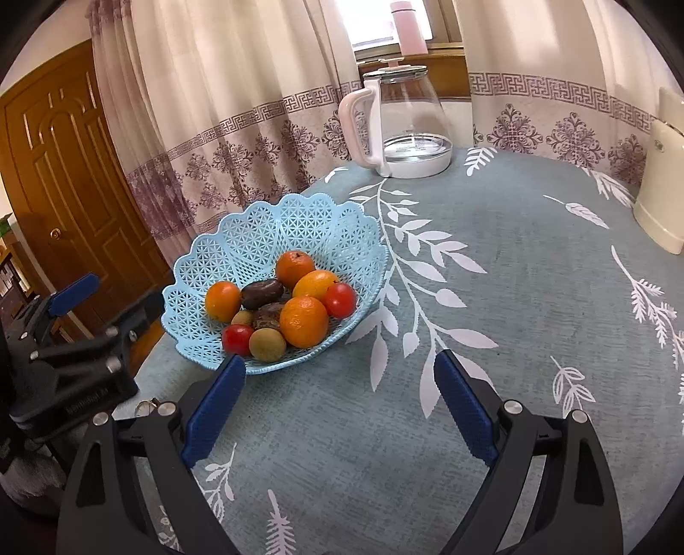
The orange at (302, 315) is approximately 4 centimetres in width.
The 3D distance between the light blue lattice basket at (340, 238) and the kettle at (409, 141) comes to 27 centimetres.
